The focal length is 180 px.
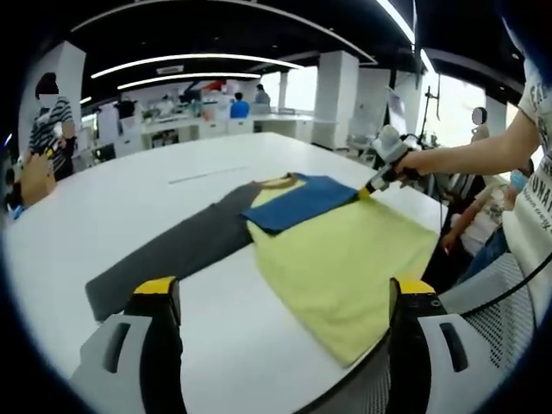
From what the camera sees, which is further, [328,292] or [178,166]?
[178,166]

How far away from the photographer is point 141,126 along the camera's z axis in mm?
1592

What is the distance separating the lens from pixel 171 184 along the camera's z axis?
0.46 m

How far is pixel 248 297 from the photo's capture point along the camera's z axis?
203 mm

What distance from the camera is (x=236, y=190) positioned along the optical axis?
0.44 metres

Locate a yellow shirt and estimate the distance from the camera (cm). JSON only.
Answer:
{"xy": [345, 259], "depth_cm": 27.1}

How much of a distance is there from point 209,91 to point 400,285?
21.651 ft

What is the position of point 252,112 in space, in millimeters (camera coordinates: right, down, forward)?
(-646, -1853, 3395)

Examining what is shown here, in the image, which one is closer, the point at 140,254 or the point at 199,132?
the point at 140,254

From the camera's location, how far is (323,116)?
4117 mm

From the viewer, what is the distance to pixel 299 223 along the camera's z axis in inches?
13.60

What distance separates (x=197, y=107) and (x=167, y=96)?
1.32m

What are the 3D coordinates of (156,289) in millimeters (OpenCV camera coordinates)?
(-72, 49, 76)

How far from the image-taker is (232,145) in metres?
0.86

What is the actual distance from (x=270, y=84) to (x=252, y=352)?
7.11 metres

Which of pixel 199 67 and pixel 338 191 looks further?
pixel 199 67

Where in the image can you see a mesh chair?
(509, 302)

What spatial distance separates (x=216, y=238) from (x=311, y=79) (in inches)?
226.00

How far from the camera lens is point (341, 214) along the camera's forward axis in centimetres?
38.4

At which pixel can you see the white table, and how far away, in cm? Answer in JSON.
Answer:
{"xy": [129, 198], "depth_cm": 36.9}
